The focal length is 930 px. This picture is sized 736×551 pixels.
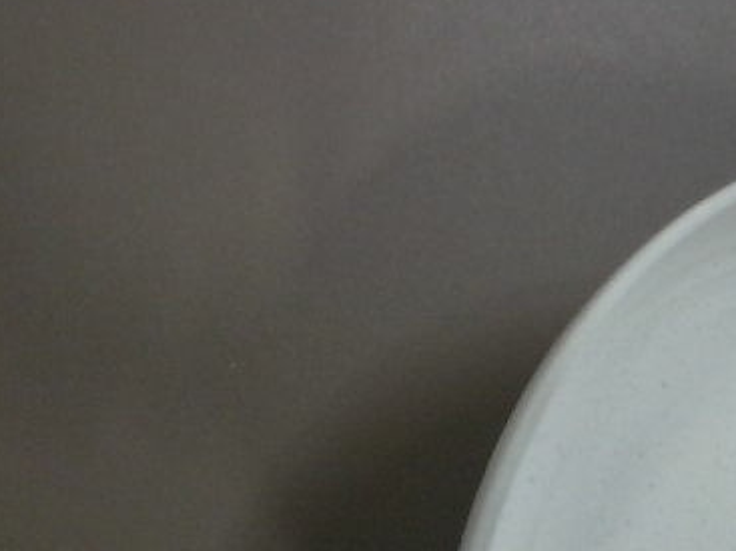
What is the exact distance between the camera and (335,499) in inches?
7.16

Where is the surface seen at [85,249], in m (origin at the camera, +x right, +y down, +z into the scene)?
(-0.053, -0.005, 0.175)

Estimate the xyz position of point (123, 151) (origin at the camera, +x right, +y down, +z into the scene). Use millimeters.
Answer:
(-47, -24, 178)

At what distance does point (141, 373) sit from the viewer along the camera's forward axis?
0.574 feet

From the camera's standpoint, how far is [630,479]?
0.184 metres

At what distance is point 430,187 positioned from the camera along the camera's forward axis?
0.193 m

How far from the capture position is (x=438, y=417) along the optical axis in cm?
18.9

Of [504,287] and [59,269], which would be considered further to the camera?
[504,287]

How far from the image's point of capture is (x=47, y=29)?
0.177 meters

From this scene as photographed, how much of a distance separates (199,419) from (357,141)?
63 millimetres

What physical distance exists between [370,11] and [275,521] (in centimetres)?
10.4

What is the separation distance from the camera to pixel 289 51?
187mm

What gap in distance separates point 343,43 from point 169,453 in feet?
0.290

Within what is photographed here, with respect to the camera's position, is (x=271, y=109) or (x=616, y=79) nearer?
(x=271, y=109)

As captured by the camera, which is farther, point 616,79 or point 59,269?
point 616,79

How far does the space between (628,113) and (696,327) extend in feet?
0.166

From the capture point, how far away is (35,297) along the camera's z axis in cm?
17.2

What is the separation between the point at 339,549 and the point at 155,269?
64mm

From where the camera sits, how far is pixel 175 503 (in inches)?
6.87

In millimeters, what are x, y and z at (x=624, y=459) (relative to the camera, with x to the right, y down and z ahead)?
(50, 36, 183)

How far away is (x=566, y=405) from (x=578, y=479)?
0.57 inches
